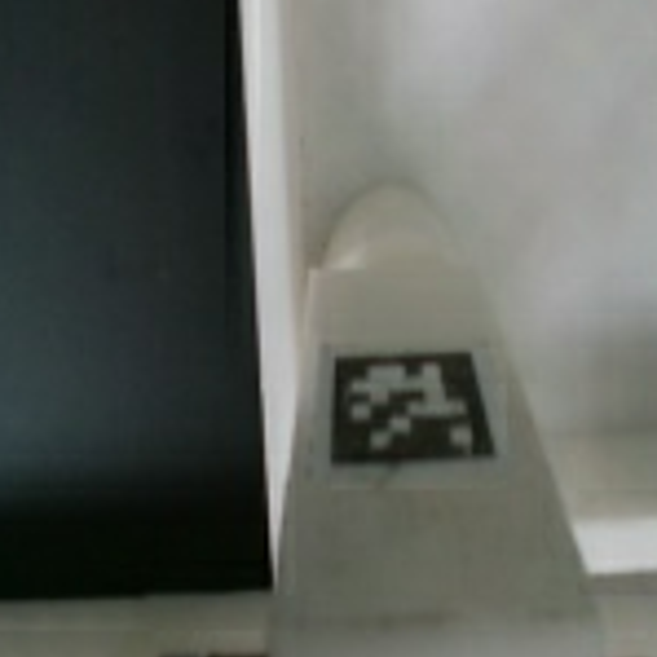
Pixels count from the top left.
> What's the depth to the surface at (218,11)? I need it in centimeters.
15.0 centimeters
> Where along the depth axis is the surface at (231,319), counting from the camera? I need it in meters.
0.163 meters
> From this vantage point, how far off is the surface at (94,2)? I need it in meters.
0.152 meters
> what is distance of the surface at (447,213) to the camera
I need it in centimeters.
15.3 centimeters
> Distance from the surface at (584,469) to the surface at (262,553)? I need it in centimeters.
7.7 centimeters
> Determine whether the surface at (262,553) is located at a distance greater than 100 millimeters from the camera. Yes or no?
yes
